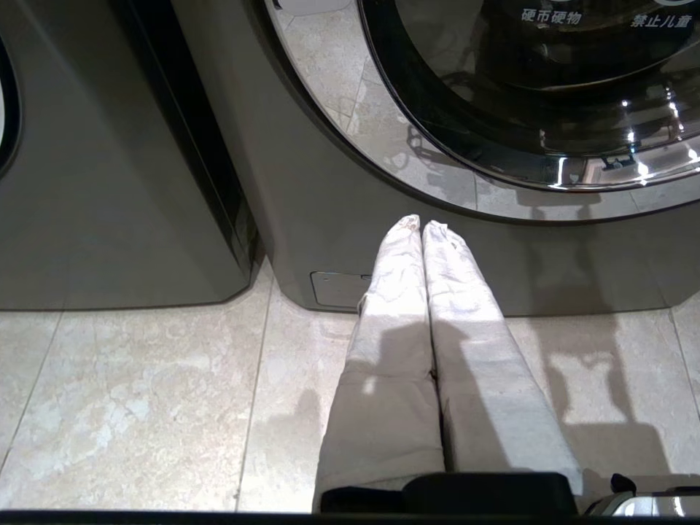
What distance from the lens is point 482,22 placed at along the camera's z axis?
0.341 meters

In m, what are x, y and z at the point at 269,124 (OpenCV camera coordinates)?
(-0.069, -0.120, 0.423)

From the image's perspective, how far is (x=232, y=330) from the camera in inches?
31.27

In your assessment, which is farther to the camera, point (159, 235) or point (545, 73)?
point (159, 235)

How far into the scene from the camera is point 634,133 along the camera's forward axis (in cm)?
42.1

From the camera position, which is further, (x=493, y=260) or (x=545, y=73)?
(x=493, y=260)

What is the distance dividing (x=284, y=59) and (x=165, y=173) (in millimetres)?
231

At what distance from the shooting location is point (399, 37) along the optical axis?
348 millimetres

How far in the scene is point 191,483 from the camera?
68.6 cm

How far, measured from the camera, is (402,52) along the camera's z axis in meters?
0.356

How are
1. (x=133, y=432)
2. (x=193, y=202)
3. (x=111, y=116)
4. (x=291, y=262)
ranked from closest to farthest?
(x=111, y=116), (x=193, y=202), (x=291, y=262), (x=133, y=432)

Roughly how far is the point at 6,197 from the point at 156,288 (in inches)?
9.39

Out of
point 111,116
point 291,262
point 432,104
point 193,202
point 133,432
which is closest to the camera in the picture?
point 432,104

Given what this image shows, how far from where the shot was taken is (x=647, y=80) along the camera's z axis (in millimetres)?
376

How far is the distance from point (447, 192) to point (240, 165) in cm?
20.7

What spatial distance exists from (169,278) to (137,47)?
372 mm

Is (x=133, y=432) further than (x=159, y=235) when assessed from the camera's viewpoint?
Yes

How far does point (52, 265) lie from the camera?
66.9 cm

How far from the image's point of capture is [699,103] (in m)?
0.387

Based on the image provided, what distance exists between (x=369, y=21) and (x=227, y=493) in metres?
0.629

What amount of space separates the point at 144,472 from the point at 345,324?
1.183ft

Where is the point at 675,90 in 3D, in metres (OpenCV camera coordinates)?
(0.270, -0.142, 0.381)

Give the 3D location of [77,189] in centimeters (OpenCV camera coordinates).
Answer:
(-28.6, -7.8, 52.3)
